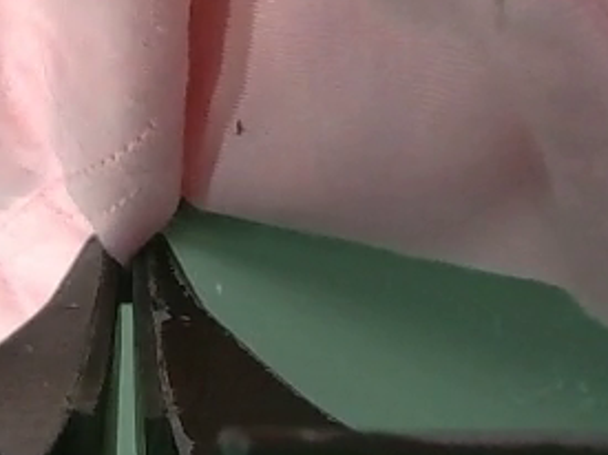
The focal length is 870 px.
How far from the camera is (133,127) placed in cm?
12.1

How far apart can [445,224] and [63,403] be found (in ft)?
0.20

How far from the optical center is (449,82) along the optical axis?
0.10 m

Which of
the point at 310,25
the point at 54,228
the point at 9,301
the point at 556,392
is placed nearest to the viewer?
the point at 310,25

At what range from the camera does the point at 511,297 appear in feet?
0.42

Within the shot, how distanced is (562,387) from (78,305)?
0.235 ft

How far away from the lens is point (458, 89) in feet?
0.34

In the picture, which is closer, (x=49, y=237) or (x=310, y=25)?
(x=310, y=25)

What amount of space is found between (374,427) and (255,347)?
0.081 feet

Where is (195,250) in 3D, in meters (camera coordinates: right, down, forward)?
(-0.019, 0.004, 0.152)

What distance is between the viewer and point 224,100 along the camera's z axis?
123 millimetres

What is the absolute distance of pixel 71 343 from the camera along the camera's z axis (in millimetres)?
94

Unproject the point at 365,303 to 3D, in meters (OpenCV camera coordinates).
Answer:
(0.009, 0.012, 0.142)

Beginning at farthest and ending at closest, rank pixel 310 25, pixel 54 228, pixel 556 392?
pixel 54 228 > pixel 556 392 > pixel 310 25

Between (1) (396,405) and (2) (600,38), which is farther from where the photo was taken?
(1) (396,405)

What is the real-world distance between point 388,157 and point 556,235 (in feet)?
0.07

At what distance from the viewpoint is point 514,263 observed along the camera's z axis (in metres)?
0.12

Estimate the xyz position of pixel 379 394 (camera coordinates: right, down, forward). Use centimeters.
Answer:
(1.2, 2.8, 15.5)

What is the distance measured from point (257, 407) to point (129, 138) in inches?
2.13

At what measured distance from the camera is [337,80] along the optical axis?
11.1cm

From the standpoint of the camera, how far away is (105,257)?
0.418ft

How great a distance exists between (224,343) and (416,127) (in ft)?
0.12
